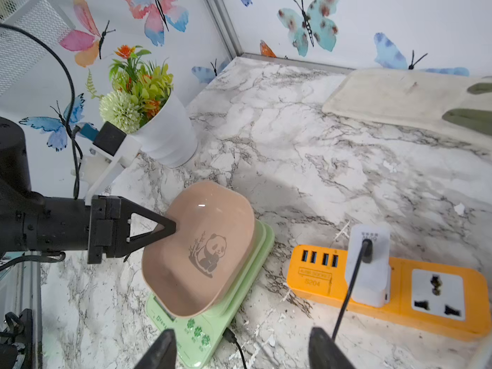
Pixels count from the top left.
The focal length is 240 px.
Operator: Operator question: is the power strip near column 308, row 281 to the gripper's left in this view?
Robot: No.
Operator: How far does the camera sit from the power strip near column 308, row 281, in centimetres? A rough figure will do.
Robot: 22 centimetres.
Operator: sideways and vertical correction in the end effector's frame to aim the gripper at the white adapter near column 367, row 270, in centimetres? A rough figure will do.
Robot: Right 10 centimetres / down 3 centimetres.
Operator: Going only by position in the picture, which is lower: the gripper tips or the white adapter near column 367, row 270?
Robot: The gripper tips.
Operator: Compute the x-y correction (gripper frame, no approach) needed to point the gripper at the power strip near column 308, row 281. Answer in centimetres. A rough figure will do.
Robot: Right 7 centimetres / down 7 centimetres.
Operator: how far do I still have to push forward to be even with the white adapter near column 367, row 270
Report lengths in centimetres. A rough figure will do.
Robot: 8 centimetres.
